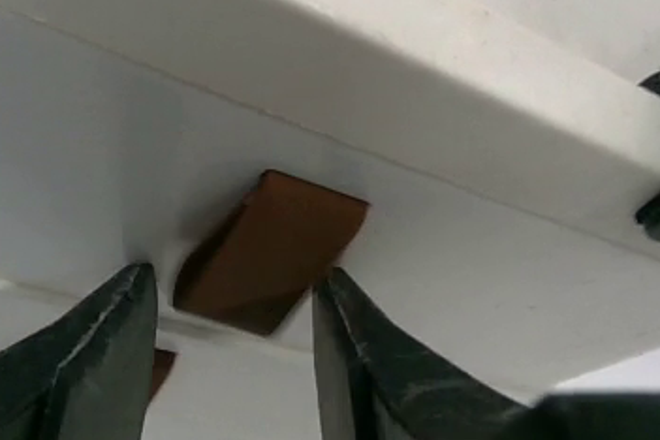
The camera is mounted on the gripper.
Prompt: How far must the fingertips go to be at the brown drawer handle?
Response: 2.3 centimeters.

